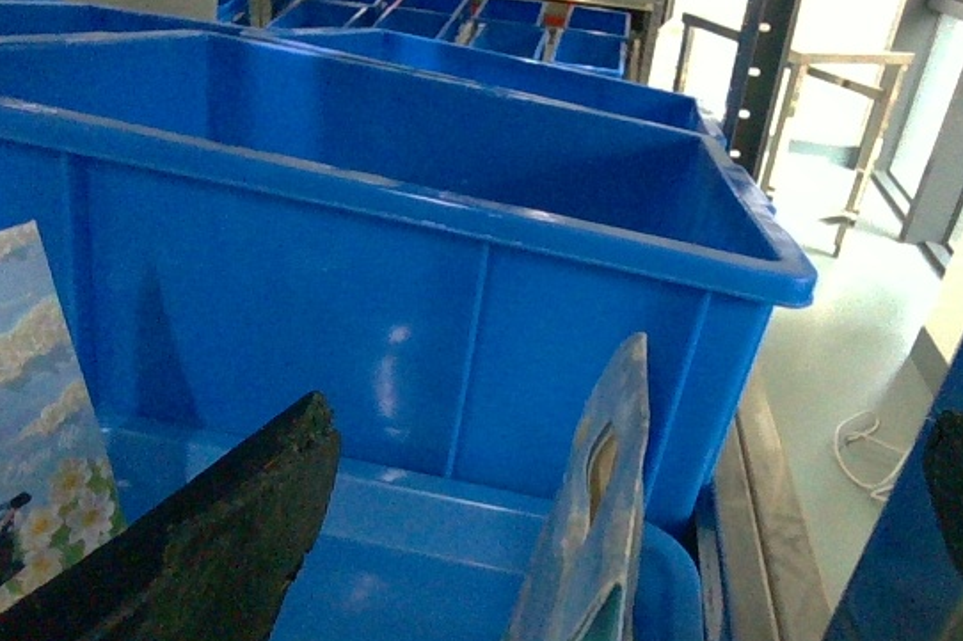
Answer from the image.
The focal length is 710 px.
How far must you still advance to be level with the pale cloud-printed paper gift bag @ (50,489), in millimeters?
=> 109 millimeters.
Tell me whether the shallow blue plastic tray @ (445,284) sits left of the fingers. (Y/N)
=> Y.
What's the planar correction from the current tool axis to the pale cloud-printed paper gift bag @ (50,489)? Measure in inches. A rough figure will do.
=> Left by 8 inches and down by 6 inches.
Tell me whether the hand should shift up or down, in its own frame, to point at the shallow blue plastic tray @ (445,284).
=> Down.
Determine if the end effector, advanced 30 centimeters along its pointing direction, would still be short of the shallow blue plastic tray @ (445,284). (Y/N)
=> N.
